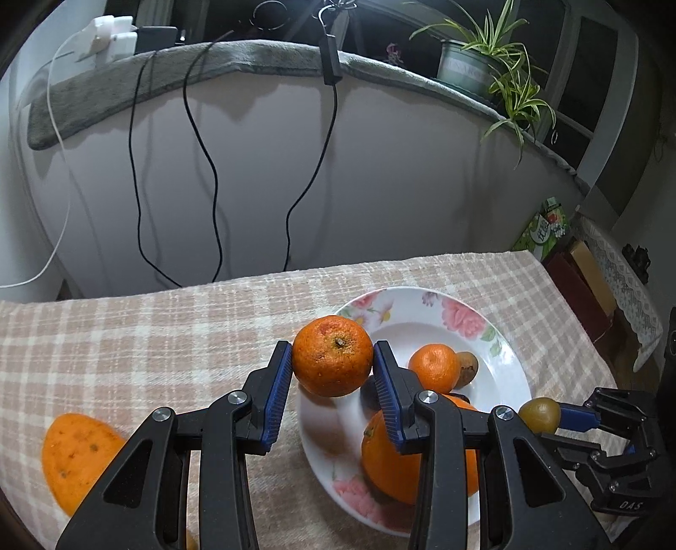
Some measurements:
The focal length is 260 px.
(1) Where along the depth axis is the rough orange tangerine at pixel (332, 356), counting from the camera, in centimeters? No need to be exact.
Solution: Its depth is about 10 cm.
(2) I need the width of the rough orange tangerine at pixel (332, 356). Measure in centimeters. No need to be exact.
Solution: I'd estimate 4 cm.
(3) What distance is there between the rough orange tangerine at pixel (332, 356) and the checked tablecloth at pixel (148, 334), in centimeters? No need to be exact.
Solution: Roughly 15 cm.
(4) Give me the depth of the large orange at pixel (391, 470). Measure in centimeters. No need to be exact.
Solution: 9 cm from the camera.
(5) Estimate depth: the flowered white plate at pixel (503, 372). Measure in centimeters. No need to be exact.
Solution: Looks like 17 cm.
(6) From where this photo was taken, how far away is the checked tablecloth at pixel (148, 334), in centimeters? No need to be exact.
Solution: Close to 16 cm.
